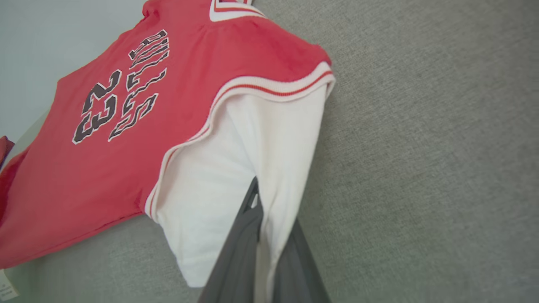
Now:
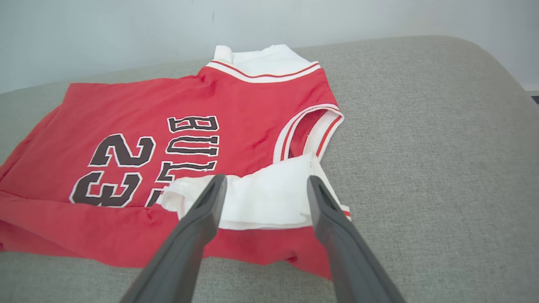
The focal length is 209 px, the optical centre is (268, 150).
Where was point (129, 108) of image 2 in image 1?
[101, 67]
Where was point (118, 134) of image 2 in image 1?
[96, 84]
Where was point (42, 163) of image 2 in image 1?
[50, 136]
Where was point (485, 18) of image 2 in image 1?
out of view
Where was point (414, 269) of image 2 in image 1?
[364, 24]
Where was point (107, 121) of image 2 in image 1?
[87, 84]
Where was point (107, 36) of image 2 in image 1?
[84, 53]
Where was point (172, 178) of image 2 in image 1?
[137, 81]
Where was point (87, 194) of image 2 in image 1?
[83, 131]
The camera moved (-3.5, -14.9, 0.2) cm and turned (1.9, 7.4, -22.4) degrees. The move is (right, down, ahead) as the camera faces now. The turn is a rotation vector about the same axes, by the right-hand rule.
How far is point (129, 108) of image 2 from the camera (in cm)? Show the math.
Same point in image 1: (101, 67)
Lens distortion: too large to triangulate
Estimated depth ~ 27.1 cm
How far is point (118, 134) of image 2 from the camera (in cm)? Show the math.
Same point in image 1: (96, 84)
Lens distortion: small
With the camera's turn undone = (96, 84) rotated by (-1.9, -7.4, 22.4) degrees = (92, 13)
Parallax in y = 13 - 134 = -121 px
Pixels from centre = 13 - 150 = -137 px
Depth = (focal length * move down - pixels from centre * move ahead) / parallax = (209 * (-14.9) - (-137) * 0.2) / (-121) = (-3114.1 - (-27.4)) / (-121) = -3086.7 / (-121) = 25.5 cm
